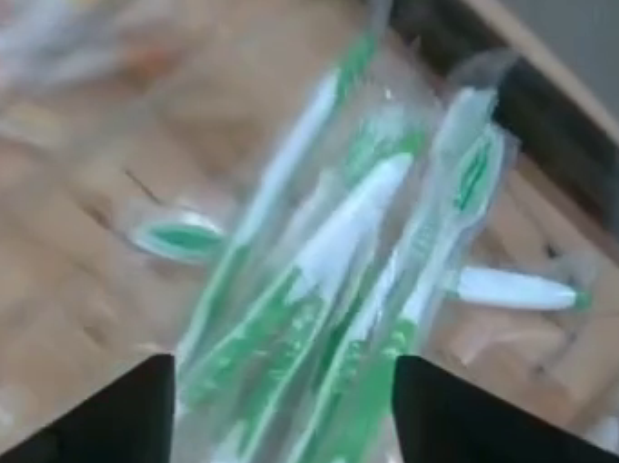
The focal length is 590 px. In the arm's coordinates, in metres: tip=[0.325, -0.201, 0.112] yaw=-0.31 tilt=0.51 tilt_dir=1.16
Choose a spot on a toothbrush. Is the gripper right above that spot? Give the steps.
Toothbrush: pixel (294, 302)
Spot straight below the gripper: (246, 372)
Gap right in the image ≈ 0.015 m
Gap up in the image ≈ 0.023 m
Image right, in the arm's axes = (cos(yaw), sin(yaw)) = (cos(-0.31), sin(-0.31)) = (0.952, -0.305)
Image up, in the arm's axes = (-sin(yaw), cos(yaw)) = (0.305, 0.952)
Move = gap right × image right + gap up × image up = 0.015 × (0.952, -0.305) + 0.023 × (0.305, 0.952) = (0.021, 0.017) m
Target = tip + move = (0.325, -0.201) + (0.021, 0.017) = (0.346, -0.184) m
Length of the move = √(0.021² + 0.017²) = 0.027 m
Lined up (within 0.02 m)? 0.027 ≥ 0.02, so no
